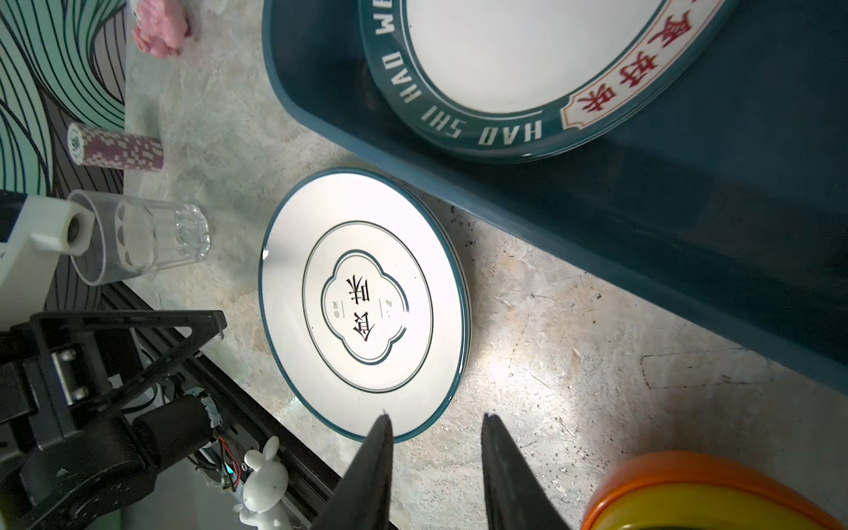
Suppose two copies of the dark teal plastic bin located at (696, 206) slid sideways at the same speed in opposite directions. Which way, left or right, is the one that exits the photo last going?
=> Left
After the wrist spins the camera 360 degrees about its viewing axis, where does the dark teal plastic bin located at (696, 206) appear, right or left?
=> Right
